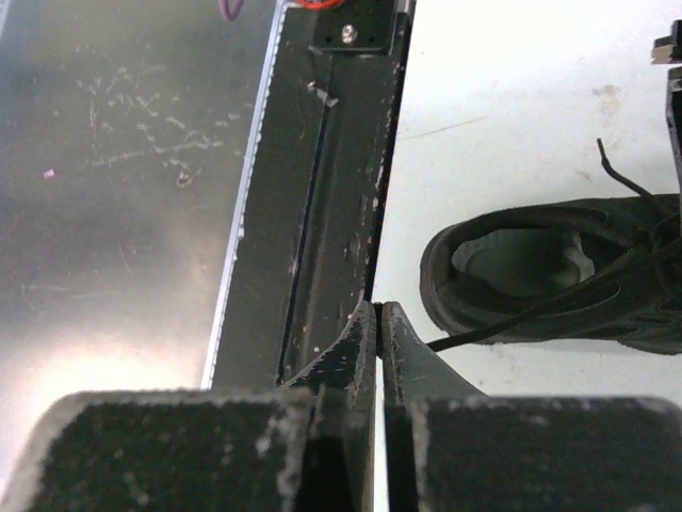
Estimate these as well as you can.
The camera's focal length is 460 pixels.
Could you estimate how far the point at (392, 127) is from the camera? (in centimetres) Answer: 39.4 cm.
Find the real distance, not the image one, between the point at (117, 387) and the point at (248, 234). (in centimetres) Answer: 18.2 cm.
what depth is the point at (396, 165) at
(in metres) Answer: 0.385 m.
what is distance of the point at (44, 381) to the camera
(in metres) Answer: 0.452 m.
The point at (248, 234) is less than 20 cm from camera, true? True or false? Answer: False.
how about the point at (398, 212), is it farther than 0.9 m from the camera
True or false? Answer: False.
